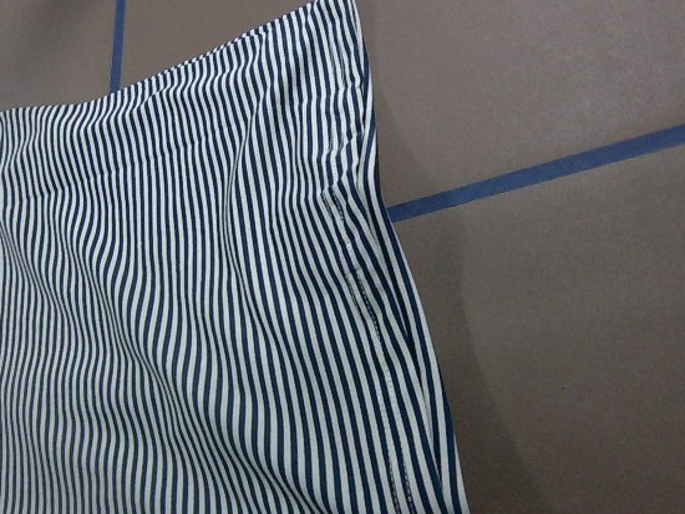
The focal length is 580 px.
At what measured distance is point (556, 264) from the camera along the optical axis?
10.76 inches

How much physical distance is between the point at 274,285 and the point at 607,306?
6.50 inches

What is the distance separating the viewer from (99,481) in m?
0.318

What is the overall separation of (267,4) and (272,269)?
0.699 feet

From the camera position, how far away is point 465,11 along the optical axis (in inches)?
13.61

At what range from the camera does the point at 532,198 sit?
289mm

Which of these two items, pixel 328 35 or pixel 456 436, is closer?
pixel 456 436

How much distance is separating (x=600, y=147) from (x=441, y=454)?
0.546 feet

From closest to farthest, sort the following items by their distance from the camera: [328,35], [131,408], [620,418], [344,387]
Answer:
[620,418], [344,387], [131,408], [328,35]

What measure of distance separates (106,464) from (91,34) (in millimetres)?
357

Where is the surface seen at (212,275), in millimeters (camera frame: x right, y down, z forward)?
(-77, 11, 338)

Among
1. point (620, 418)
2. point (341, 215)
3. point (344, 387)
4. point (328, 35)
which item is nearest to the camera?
point (620, 418)

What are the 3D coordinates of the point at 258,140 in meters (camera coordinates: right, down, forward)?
(-0.053, -0.073, 0.358)

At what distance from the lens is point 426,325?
27.6 cm

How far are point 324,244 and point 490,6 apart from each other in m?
0.174

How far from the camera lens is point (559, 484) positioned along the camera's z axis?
241mm

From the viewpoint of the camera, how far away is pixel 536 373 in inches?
10.22

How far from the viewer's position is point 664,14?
0.299m

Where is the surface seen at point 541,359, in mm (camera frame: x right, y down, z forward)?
(89, 46, 261)

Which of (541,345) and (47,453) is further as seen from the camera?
(47,453)

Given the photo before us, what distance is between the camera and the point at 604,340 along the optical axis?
254mm

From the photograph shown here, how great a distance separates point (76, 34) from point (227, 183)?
25.1cm

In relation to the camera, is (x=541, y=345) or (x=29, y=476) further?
(x=29, y=476)
